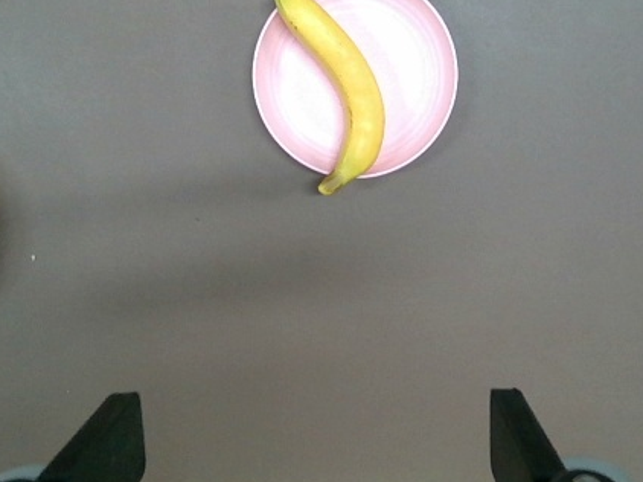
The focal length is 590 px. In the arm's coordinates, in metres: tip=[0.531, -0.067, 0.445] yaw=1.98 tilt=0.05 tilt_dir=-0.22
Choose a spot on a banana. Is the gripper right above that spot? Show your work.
Banana: at (310, 22)
Where the gripper would land: (352, 182)
Gap right in the image ≈ -0.036 m
Gap up in the image ≈ 0.146 m
Image right, in the arm's axes = (cos(yaw), sin(yaw)) = (cos(1.98), sin(1.98)) = (-0.398, 0.917)
Image up, in the arm's axes = (-sin(yaw), cos(yaw)) = (-0.917, -0.398)
Move = gap right × image right + gap up × image up = -0.036 × (-0.398, 0.917) + 0.146 × (-0.917, -0.398) = (-0.120, -0.091) m
Goal = tip + move = (0.531, -0.067) + (-0.120, -0.091) = (0.411, -0.158) m
Length of the move = √((-0.120)² + (-0.091)²) = 0.151 m
Lined up (within 0.02 m)? 0.151 ≥ 0.02, so no
